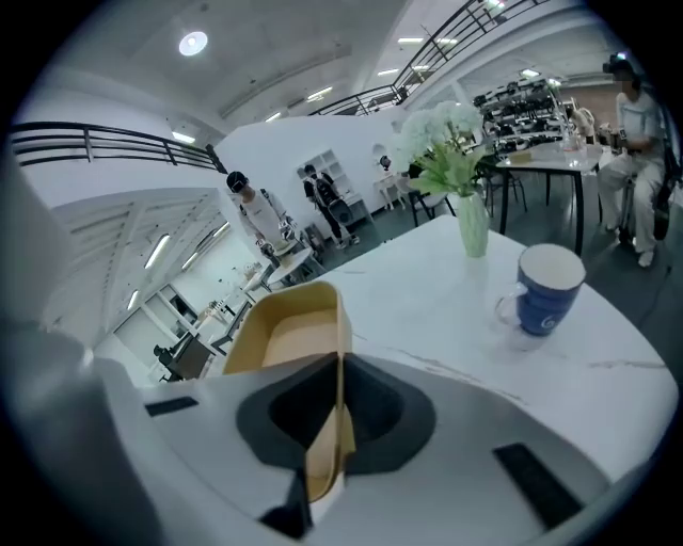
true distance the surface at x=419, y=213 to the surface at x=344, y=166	2.03 m
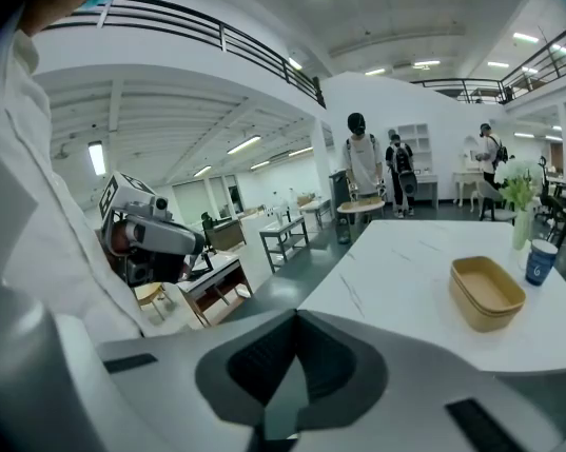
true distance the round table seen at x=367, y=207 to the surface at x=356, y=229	0.65 m
